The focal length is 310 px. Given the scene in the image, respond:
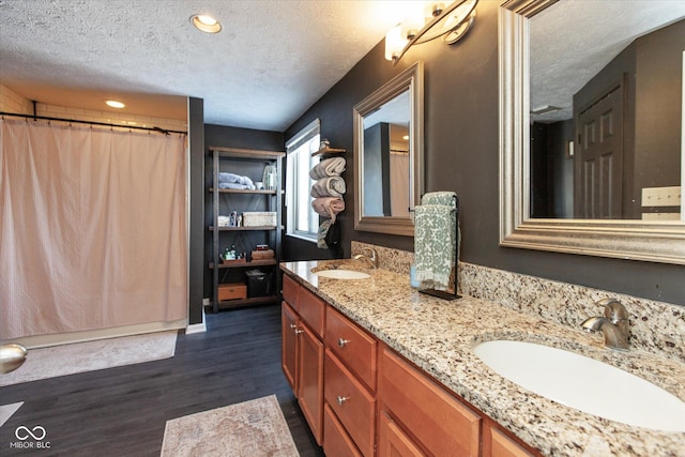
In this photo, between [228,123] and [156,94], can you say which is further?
[228,123]

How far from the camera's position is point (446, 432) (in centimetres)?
65

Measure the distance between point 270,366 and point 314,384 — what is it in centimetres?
99

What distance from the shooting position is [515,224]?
1072 millimetres

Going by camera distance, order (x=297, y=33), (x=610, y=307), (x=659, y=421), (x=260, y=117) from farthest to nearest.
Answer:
(x=260, y=117) > (x=297, y=33) > (x=610, y=307) > (x=659, y=421)

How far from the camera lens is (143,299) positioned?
2959 millimetres

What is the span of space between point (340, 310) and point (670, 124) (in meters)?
1.04

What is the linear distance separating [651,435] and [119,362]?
301 cm

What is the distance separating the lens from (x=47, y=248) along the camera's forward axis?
2.64 metres

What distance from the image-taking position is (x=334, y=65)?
2.26 metres

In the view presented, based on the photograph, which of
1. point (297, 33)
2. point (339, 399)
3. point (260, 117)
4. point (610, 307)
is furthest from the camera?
point (260, 117)

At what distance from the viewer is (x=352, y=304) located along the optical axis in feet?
3.67

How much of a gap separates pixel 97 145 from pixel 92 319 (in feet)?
5.22

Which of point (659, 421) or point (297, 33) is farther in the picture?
point (297, 33)

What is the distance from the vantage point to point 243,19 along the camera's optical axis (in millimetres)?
1731

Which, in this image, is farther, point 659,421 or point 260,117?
point 260,117

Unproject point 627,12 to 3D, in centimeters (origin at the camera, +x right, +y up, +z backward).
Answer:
(75, 57, -80)

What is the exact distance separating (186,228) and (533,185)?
3.01 meters

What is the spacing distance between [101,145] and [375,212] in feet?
8.64

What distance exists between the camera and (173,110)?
3.33m

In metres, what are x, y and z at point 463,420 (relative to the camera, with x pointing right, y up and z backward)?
(0.24, -0.38, -0.61)

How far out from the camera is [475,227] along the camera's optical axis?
1250 millimetres

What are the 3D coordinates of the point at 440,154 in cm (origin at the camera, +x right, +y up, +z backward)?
(46, 35, -144)
